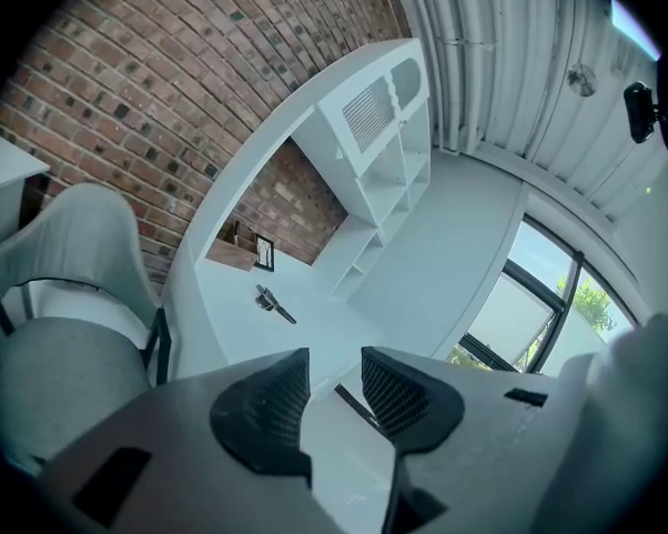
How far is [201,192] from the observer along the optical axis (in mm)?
494

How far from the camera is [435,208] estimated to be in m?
1.334

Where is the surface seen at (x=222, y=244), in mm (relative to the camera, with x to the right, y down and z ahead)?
(-331, -66, 444)

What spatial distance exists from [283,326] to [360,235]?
2.360ft

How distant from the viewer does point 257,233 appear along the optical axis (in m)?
0.705

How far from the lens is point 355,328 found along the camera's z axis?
0.800 m

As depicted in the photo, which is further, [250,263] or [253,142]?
[250,263]

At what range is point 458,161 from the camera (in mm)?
1343

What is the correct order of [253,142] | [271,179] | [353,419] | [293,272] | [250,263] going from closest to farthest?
1. [253,142]
2. [250,263]
3. [271,179]
4. [293,272]
5. [353,419]

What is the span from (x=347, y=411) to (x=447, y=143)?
2.696m

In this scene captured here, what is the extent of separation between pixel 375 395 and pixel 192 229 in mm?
624

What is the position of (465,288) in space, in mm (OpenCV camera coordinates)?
(1049, 169, 1131)

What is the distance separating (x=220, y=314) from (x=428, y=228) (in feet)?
5.023

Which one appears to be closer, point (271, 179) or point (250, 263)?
point (250, 263)

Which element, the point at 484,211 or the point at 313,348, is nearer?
the point at 313,348

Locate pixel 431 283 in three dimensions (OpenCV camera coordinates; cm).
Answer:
(77.9, 13.4, 123.1)

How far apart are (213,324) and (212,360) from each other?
6.3cm

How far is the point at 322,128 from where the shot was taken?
16.00 inches

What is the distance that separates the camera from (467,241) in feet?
3.894

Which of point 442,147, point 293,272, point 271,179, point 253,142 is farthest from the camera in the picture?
point 442,147

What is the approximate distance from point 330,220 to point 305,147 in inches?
21.42

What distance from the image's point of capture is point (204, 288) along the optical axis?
0.319 m

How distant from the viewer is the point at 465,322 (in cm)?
107.8
